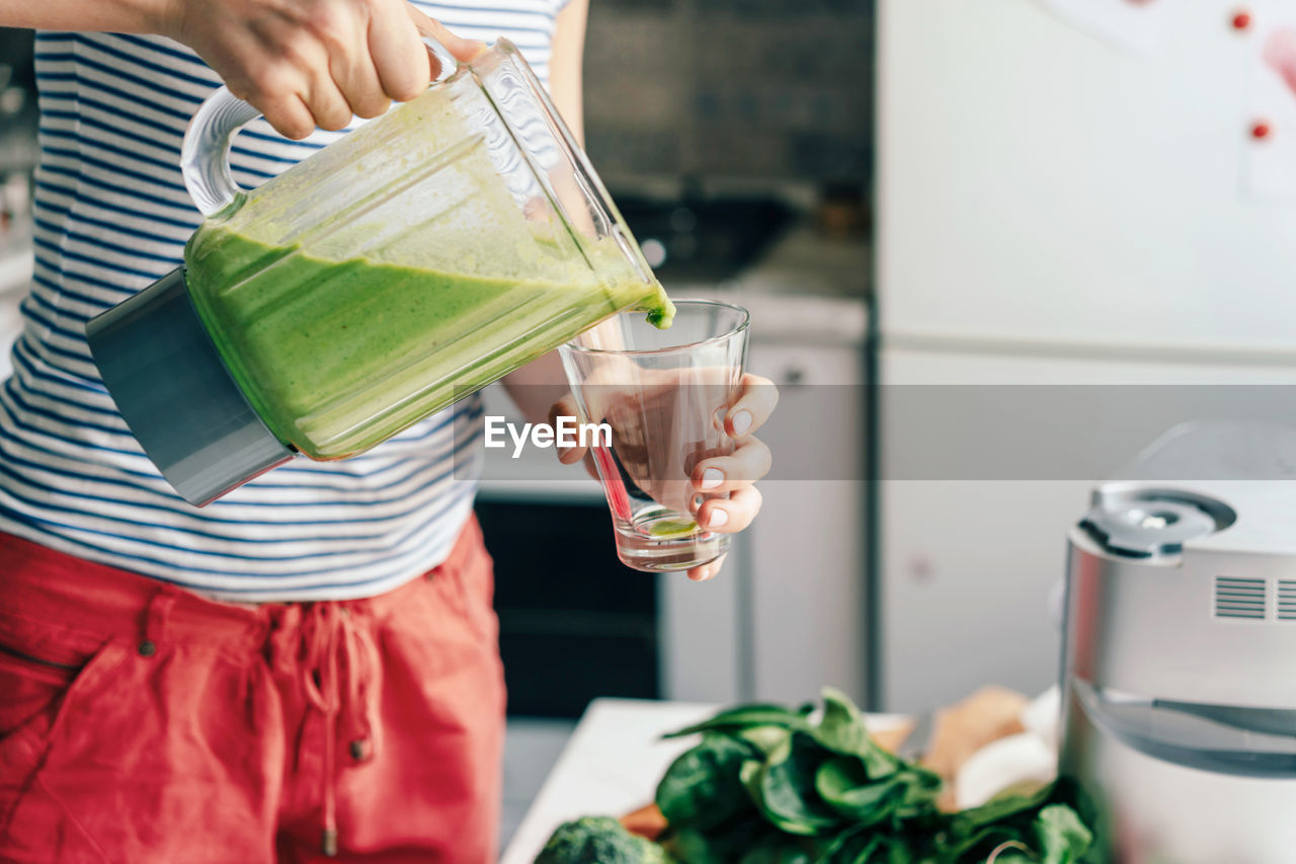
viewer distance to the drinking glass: 0.88 m
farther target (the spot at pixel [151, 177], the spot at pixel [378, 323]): the spot at pixel [151, 177]
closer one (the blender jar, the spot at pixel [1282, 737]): the blender jar
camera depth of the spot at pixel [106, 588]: 1.07 m
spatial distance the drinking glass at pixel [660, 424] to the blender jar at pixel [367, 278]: 0.15 m
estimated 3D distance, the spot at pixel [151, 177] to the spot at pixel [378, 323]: 0.28 m
